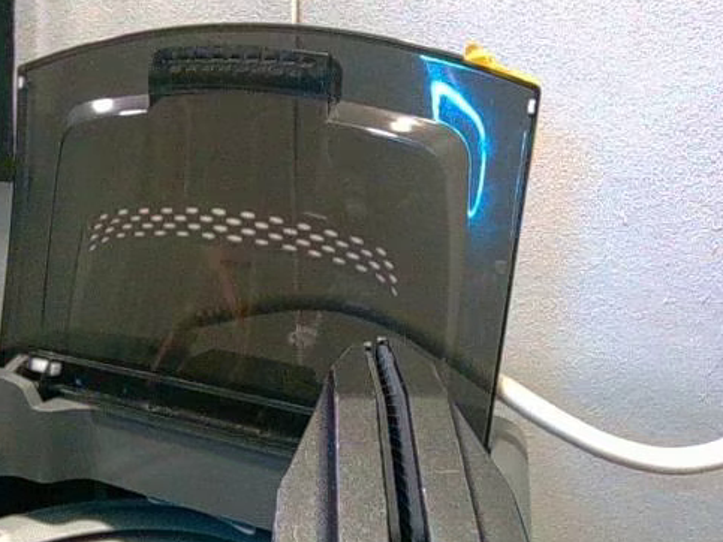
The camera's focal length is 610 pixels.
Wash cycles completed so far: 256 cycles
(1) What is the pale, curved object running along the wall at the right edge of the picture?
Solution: A white hose or cable
(2) Pixel (391, 135) closer than 80 centimetres to the lens? (yes/no)
Solution: Yes.
(3) quick check: the lid at pixel (271, 181) or pixel (657, 521) closer to cam?
Solution: The lid at pixel (271, 181).
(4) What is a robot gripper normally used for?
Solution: It is used to grasp, hold and move objects.
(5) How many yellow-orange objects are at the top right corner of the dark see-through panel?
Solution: There is one yellow-orange object there.
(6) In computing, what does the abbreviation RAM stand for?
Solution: Random access memory
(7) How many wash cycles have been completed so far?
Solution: 256 cycles
(8) Depth to pixel (572, 346), please.
Solution: Approximately 58.7 centimetres.
(9) Are the camera and pixel (716, 229) more than 100 centimetres apart? (yes/no)
Solution: No.
